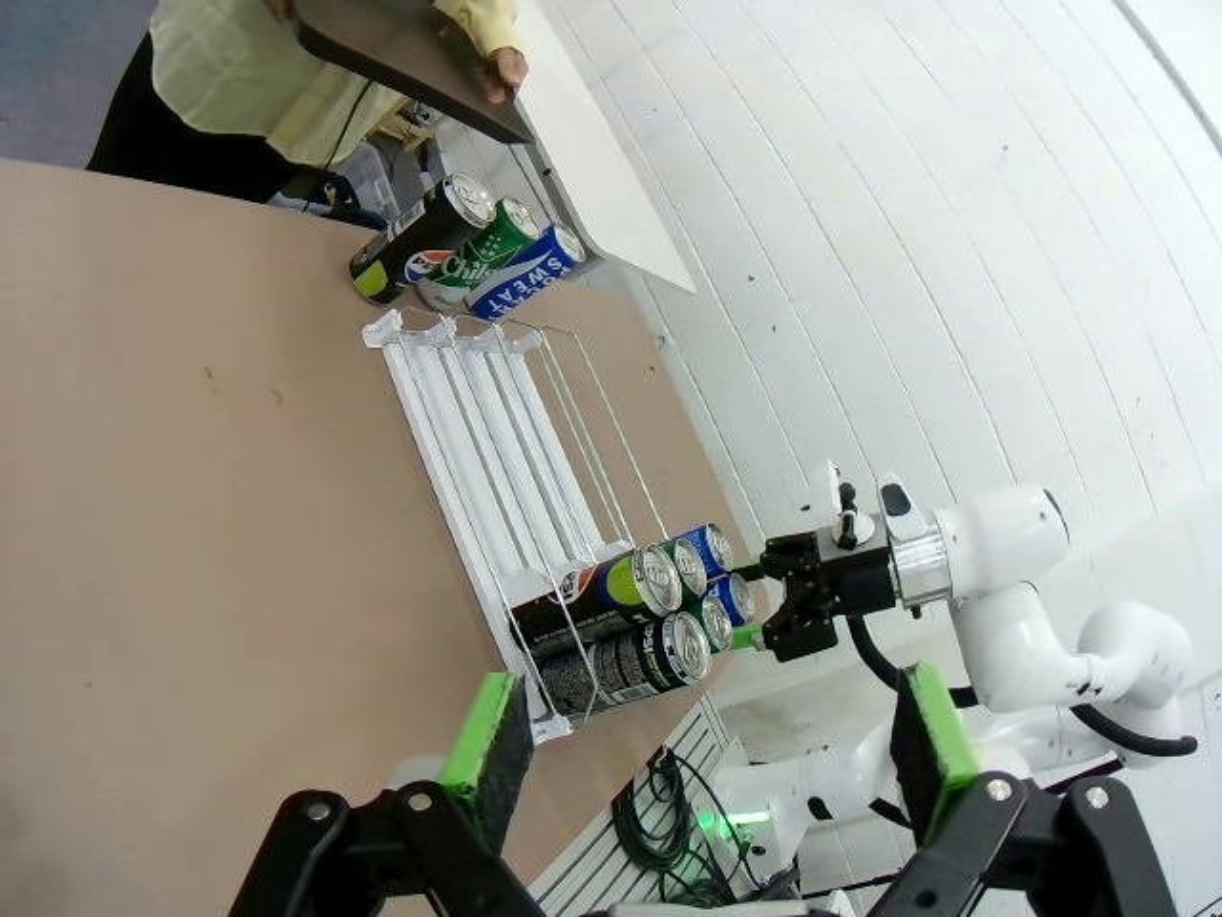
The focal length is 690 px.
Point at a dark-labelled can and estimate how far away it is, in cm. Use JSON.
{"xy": [631, 591], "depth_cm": 49.2}
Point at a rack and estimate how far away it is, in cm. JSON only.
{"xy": [478, 383], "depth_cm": 67.2}
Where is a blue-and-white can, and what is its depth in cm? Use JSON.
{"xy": [558, 249], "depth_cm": 67.0}
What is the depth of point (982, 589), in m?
0.572
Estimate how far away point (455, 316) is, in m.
0.694
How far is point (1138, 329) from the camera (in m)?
1.469
